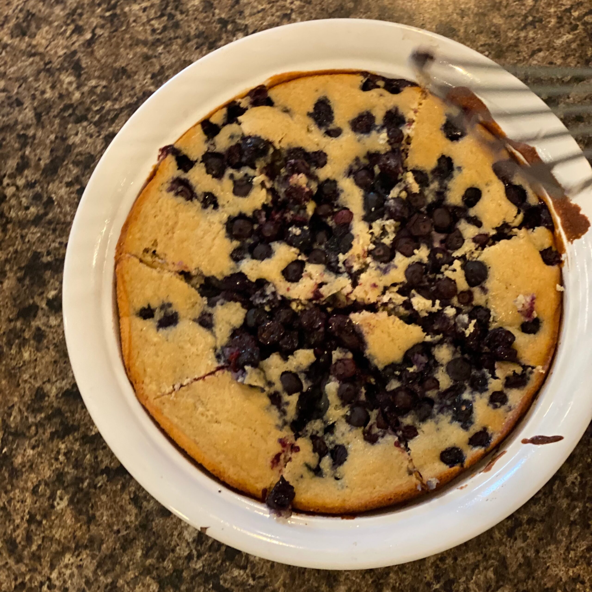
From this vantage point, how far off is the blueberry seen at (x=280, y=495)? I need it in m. 0.358
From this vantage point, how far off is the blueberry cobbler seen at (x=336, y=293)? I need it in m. 0.362
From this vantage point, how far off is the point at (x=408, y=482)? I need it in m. 0.361
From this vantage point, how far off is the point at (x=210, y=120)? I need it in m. 0.364
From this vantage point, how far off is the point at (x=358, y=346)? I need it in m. 0.361
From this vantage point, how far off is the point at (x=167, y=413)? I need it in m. 0.362
